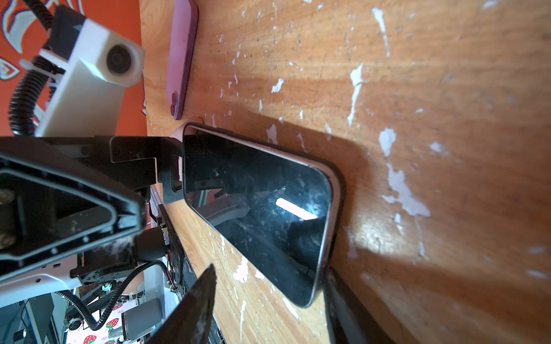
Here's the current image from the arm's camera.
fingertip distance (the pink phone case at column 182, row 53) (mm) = 256
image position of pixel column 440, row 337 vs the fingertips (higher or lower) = lower
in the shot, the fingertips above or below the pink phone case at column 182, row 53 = below
